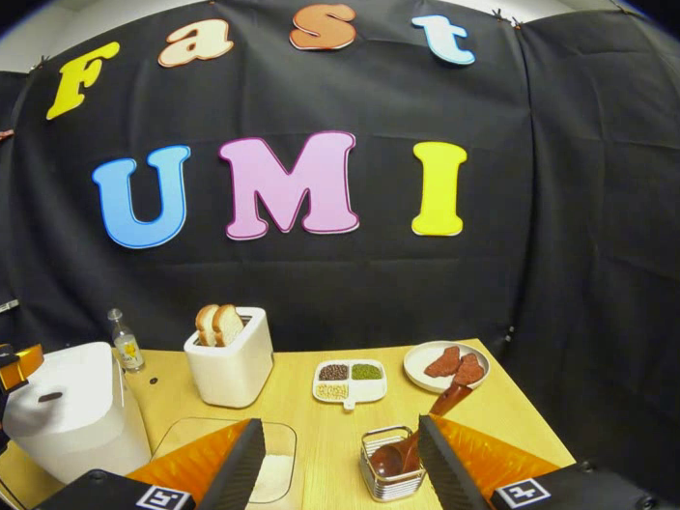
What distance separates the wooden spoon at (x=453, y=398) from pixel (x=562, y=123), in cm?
95.6 cm
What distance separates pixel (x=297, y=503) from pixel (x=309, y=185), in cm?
79.6 cm
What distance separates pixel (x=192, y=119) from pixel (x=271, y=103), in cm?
23.4 cm
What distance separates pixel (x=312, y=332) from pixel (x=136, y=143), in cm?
85.1 cm
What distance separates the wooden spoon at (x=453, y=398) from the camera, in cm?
32.7 cm
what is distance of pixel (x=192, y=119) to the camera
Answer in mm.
747 mm
